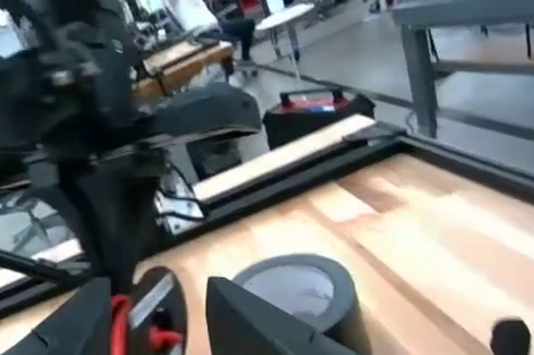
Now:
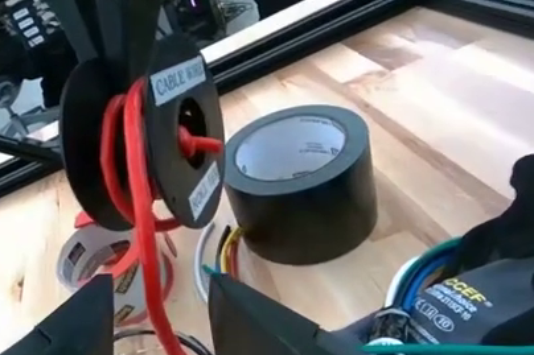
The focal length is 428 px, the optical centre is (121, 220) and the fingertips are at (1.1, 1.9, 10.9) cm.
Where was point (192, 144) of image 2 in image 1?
[158, 339]
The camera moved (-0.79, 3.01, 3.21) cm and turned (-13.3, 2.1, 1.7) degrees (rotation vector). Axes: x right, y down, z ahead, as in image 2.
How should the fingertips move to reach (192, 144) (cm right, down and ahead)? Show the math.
Match in image 1: (158, 339)
Lens distortion: small
Corrected for the turn = (158, 339) rotated by (13.3, -2.1, -1.7) degrees = (143, 236)
Parallax in y = 236 - 144 = 92 px
Pixels from centre = 236 - 220 = 16 px
Depth = (focal length · move down - pixels from centre · move ahead) / parallax = (428 · 3.01 - 16 · 3.21) / 92 = (1288.28 - 51.36) / 92 = 1236.92 / 92 = 13.4 cm
Right of the camera = (x - centre x) · depth / focal length = (192 - 121) · 13.4 / 428 = 2.2 cm
Down from the camera = (y - centre y) · depth / focal length = (144 - 220) · 13.4 / 428 = -2.4 cm
From the fingertips = (right, down, depth) - fingertips = (2.2, -2.4, 13.4) - (1.1, 1.9, 10.9) = (1.1, -4.3, 2.5) cm
Between the fingers? no
